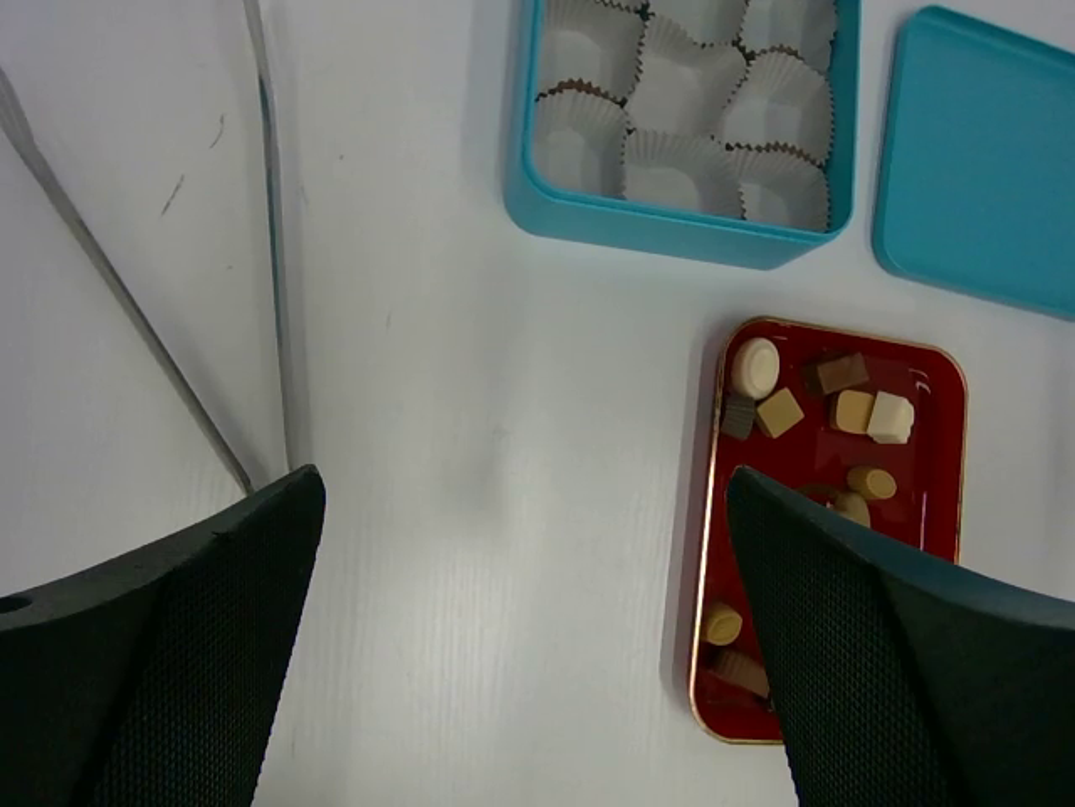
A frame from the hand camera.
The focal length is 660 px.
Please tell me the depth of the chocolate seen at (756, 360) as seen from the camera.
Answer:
38.0 centimeters
